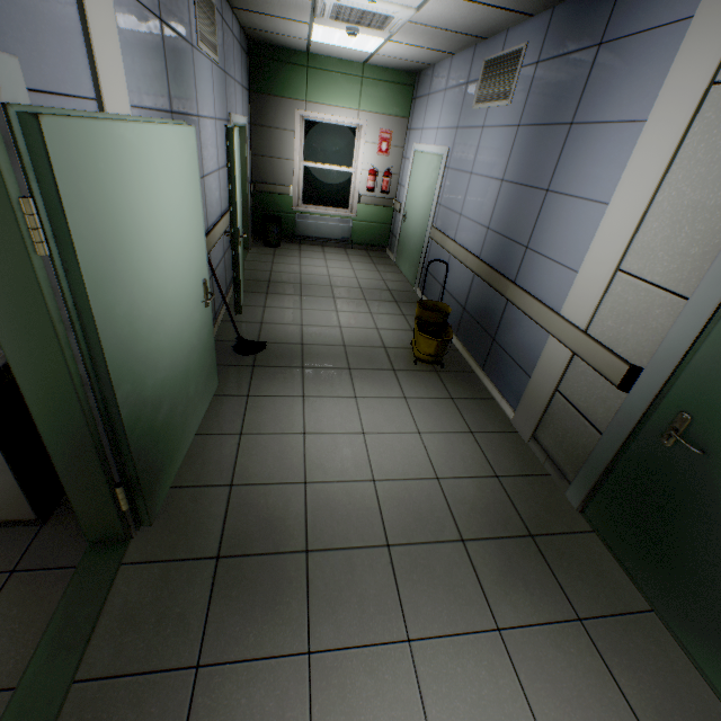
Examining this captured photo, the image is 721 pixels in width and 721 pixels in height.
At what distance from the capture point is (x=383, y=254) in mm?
8172

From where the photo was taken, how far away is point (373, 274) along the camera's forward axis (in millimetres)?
6820

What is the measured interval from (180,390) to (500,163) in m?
3.81

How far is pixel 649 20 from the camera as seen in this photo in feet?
7.39

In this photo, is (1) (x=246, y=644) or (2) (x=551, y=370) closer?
(1) (x=246, y=644)

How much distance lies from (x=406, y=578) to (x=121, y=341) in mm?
1957

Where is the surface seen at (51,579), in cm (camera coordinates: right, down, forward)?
(-159, 112, 185)

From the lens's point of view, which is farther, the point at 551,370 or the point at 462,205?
the point at 462,205

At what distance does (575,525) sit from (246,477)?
235cm

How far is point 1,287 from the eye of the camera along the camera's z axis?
124cm

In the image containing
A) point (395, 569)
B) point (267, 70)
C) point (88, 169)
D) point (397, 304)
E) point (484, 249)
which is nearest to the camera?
point (88, 169)

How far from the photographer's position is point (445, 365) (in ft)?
13.9

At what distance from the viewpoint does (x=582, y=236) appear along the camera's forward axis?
271 cm

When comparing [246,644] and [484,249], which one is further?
[484,249]

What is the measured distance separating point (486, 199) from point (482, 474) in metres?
3.04

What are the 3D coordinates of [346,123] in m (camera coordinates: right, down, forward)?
(-0.28, -4.64, 7.06)

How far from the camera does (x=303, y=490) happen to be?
2.51 m

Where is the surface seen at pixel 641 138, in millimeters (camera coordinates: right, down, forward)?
(1754, -1389, 2250)

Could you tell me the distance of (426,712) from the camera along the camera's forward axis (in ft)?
5.25

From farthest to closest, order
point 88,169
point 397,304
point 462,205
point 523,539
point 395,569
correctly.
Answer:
point 397,304, point 462,205, point 523,539, point 395,569, point 88,169

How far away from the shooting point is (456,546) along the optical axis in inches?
90.4

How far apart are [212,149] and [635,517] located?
482 cm

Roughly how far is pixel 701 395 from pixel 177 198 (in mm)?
3085
